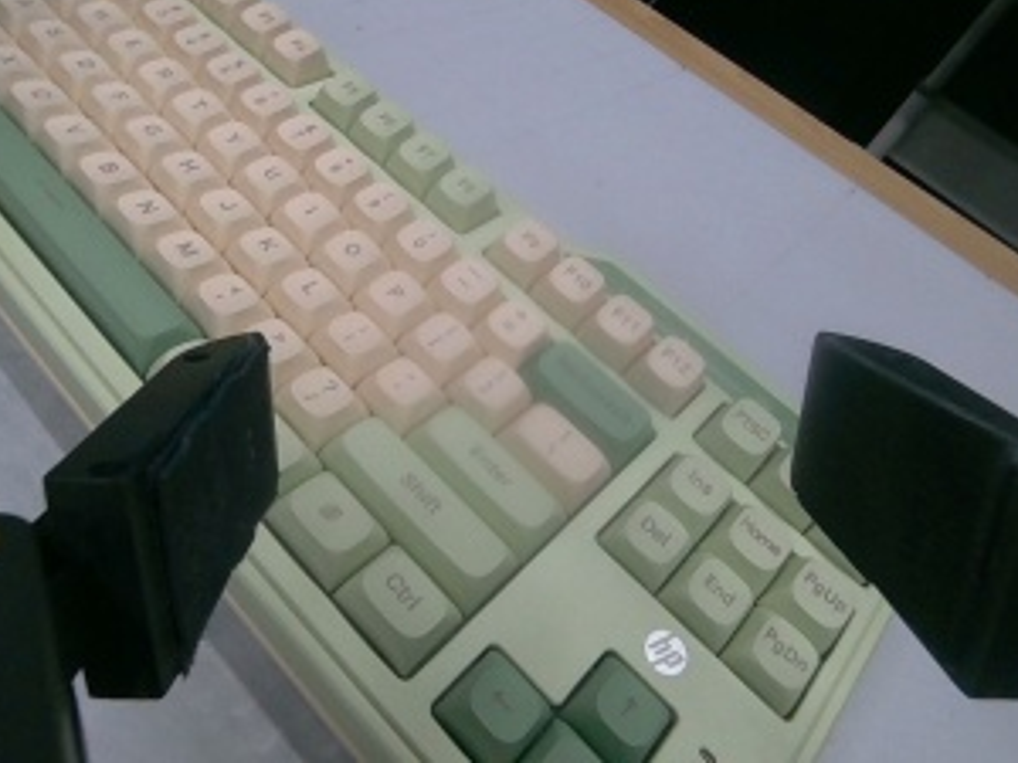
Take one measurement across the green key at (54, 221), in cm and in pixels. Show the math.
True span ≈ 1.7 cm
Edge pixels: (29, 243), (81, 199)
Span in the image = √((81 − 29)² + (243 − 199)²) = 68 px
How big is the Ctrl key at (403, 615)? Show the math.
True span ≈ 2.2 cm
Edge pixels: (363, 568), (434, 650)
Span in the image = √((434 − 363)² + (650 − 568)²) = 108 px
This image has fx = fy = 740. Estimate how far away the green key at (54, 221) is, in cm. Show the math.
Distance = focal length × true span / span in the image = 740 × 1.7 / 68 = 18.5 cm
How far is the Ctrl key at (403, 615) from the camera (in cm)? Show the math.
Distance = focal length × true span / span in the image = 740 × 2.2 / 108 = 15.1 cm
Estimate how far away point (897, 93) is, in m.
1.457
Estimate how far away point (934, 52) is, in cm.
138.8
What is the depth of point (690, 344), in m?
0.228
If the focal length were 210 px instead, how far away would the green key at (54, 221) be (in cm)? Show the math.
Distance = focal length × true span / span in the image = 210 × 1.7 / 68 = 5.2 cm
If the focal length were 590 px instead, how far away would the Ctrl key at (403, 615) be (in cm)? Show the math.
Distance = focal length × true span / span in the image = 590 × 2.2 / 108 = 12.0 cm
